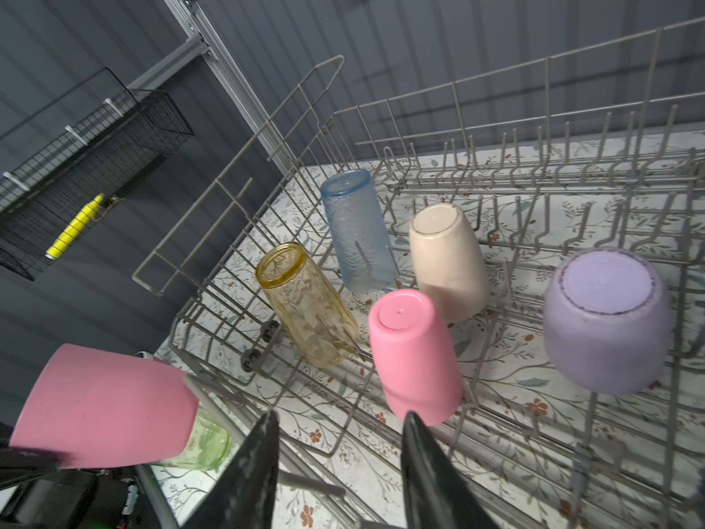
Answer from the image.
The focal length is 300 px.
**Question:** Is the width of the pink cup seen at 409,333 greater than 0.15 m?
a: Yes b: No
**Answer:** b

**Question:** To move the pink cup seen at 409,333 onto the spot where the beige tumbler seen at 450,270 is, which way and how far in camera left/right, up/down and forward/back?
a: right 0.054 m, down 0.045 m, forward 0.056 m b: right 0.054 m, up 0.045 m, forward 0.056 m c: left 0.054 m, up 0.045 m, forward 0.056 m d: left 0.054 m, down 0.045 m, forward 0.056 m
**Answer:** b

**Question:** Does the beige tumbler have a width smaller than 0.033 m?
a: Yes b: No
**Answer:** b

